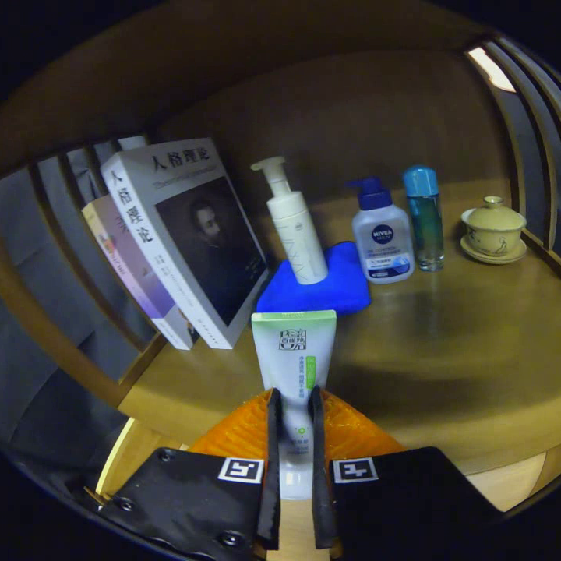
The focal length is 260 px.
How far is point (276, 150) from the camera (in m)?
0.312
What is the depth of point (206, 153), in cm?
26.1
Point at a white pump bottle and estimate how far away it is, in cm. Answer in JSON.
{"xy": [294, 225], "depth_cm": 27.6}
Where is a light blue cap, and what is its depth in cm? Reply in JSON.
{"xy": [421, 182], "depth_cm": 21.7}
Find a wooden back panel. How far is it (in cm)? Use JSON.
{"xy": [358, 110], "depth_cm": 24.9}
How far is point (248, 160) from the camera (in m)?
0.327
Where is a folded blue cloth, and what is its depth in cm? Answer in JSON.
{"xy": [333, 289], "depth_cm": 27.7}
